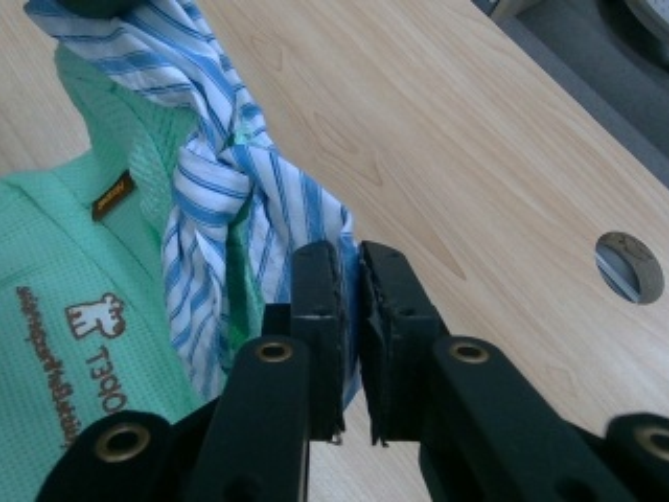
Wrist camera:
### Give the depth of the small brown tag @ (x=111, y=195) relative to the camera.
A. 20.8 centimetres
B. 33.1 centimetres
A.

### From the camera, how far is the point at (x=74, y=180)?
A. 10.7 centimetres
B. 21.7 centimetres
B.

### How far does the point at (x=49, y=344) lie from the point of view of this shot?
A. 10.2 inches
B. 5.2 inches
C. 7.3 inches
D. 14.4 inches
C.

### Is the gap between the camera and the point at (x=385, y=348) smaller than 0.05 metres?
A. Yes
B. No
B.

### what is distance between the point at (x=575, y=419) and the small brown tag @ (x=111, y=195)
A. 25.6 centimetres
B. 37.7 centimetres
A.

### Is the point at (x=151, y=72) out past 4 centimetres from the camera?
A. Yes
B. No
A.

